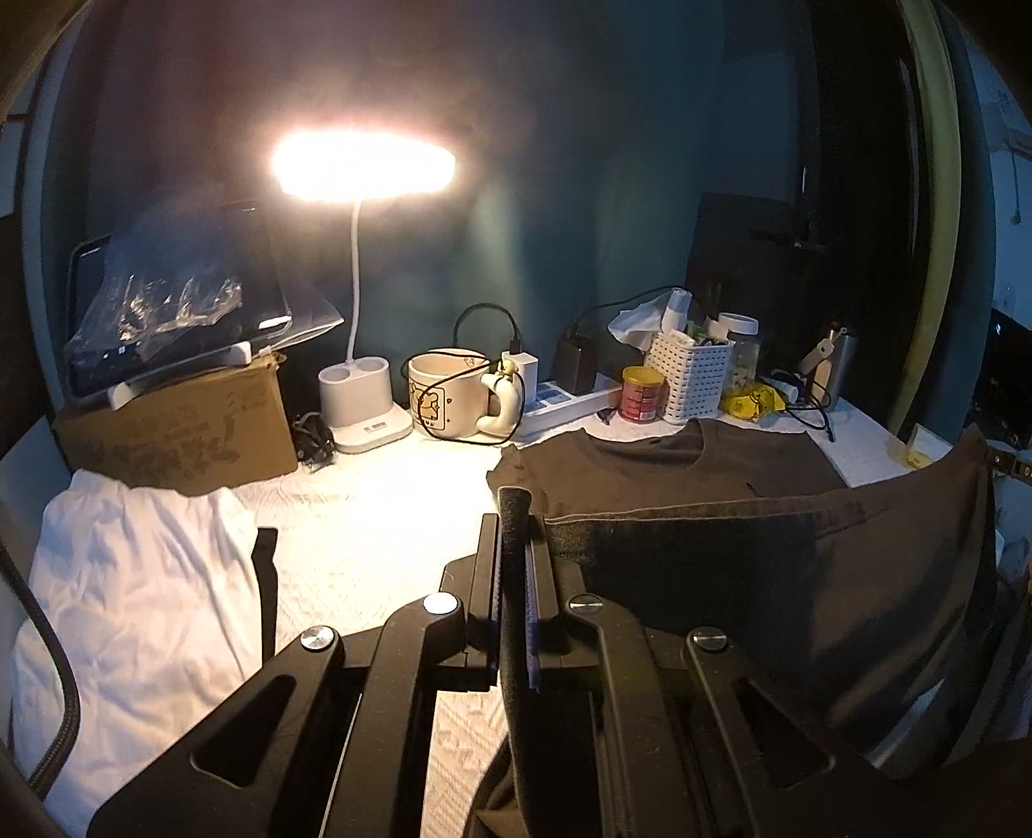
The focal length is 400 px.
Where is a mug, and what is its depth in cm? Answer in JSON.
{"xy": [453, 409], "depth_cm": 44.9}
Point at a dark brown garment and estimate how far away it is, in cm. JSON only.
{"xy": [575, 472], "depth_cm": 41.0}
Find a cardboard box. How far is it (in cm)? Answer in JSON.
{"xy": [209, 432], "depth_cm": 30.0}
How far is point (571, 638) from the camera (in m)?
0.073
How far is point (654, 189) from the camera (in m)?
0.390
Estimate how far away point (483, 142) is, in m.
0.318
